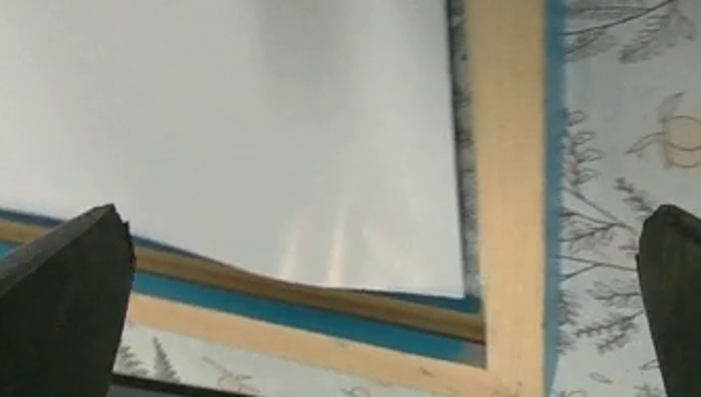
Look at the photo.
- Find the depth of the spot at [269, 224]. Roughly is fine.
- 257 millimetres
- Find the depth of the spot at [46, 56]. Roughly is fine.
- 248 millimetres
- Find the depth of the spot at [606, 145]. Roughly is fine.
- 198 millimetres
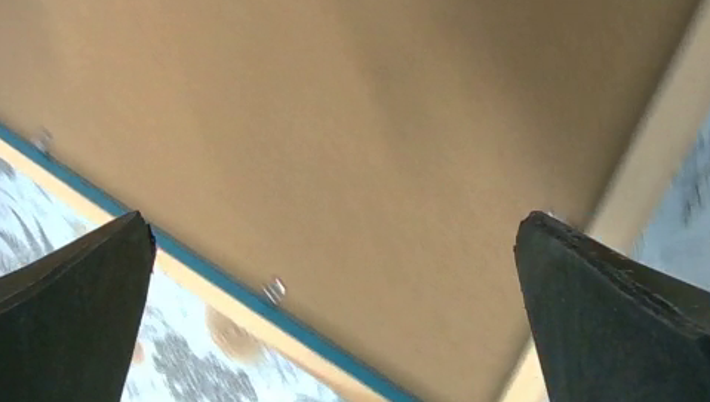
- Find the depth of the spot at [584, 128]. Roughly is fine.
- 225 millimetres
- Find the depth of the spot at [18, 123]. Roughly is fine.
- 401 millimetres
- Find the depth of the spot at [143, 123]. Roughly is fine.
- 340 millimetres
